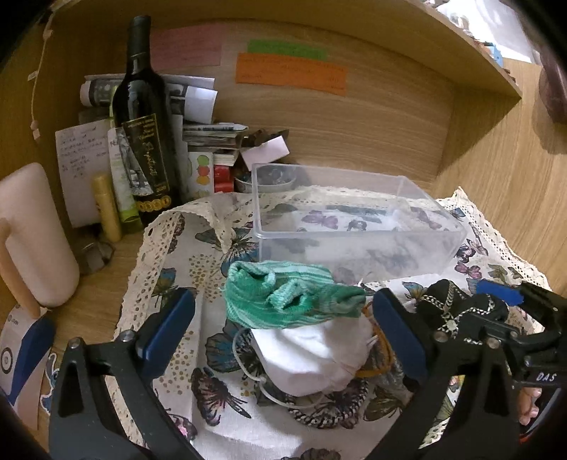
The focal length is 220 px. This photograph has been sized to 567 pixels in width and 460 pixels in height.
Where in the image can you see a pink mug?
(32, 233)

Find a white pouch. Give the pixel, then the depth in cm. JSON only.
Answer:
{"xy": [312, 357], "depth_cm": 11.3}

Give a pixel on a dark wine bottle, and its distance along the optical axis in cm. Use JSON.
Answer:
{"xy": [145, 123], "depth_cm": 17.3}

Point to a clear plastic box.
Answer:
(350, 219)

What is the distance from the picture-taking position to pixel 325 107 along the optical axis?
0.367m

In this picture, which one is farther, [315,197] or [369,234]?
[315,197]

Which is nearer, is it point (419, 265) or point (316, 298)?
point (316, 298)

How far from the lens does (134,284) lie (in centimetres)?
17.4

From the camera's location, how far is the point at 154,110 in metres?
0.179

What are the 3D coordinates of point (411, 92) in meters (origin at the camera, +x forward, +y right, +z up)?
(0.355, 0.287, 0.306)

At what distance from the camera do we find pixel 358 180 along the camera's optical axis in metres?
0.325

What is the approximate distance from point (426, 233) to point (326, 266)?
4.41 inches

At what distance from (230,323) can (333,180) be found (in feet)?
0.827

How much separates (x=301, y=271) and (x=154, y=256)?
0.603 ft

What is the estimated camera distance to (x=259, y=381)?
127mm

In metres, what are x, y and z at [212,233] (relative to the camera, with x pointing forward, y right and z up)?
(0.265, -0.089, -0.006)

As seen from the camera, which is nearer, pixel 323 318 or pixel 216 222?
pixel 323 318

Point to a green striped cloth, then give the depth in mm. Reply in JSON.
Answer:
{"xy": [287, 297], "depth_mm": 91}

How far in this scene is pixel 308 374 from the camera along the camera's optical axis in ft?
0.352

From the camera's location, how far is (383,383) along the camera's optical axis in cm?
12.7

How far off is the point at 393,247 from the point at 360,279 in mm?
50

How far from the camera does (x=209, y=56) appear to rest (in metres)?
0.277
